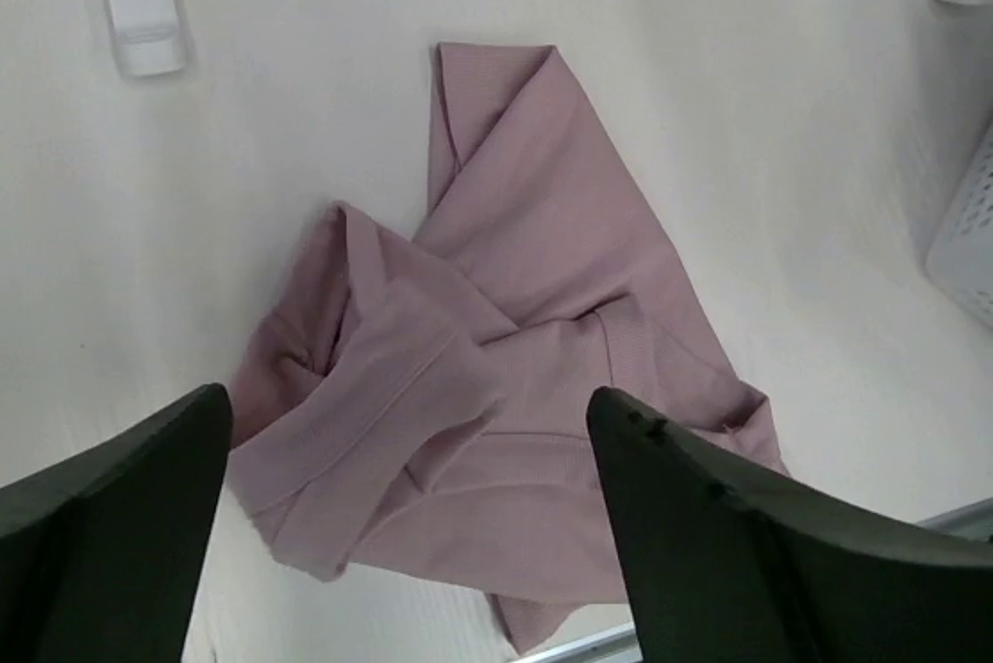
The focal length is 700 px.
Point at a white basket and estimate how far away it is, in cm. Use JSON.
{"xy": [959, 261], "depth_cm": 39.6}
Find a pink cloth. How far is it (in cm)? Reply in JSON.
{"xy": [418, 376], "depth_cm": 32.8}
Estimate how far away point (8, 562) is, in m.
0.066
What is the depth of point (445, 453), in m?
0.318
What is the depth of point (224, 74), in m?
0.347
